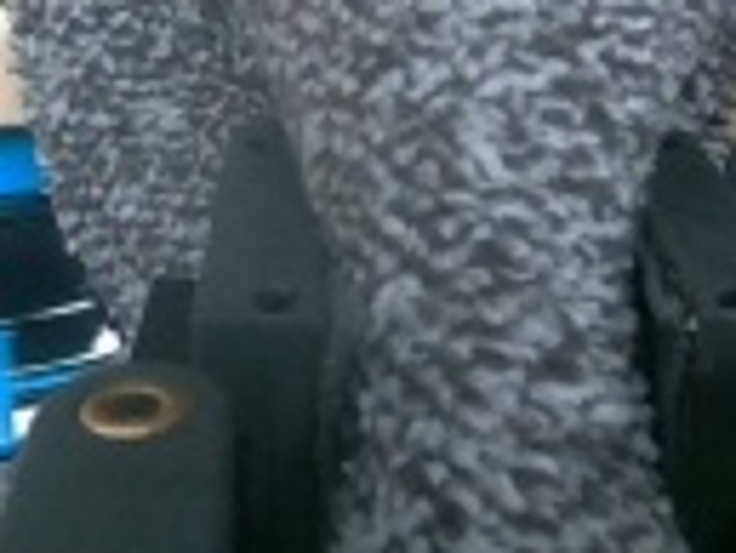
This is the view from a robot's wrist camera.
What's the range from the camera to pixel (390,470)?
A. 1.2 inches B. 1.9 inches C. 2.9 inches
C
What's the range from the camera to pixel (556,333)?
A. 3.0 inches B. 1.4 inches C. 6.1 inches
A
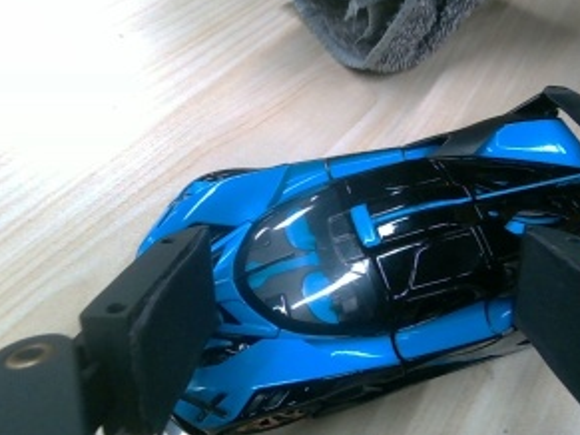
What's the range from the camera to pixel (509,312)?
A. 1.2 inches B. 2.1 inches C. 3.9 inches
C
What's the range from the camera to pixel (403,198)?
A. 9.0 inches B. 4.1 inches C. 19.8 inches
B
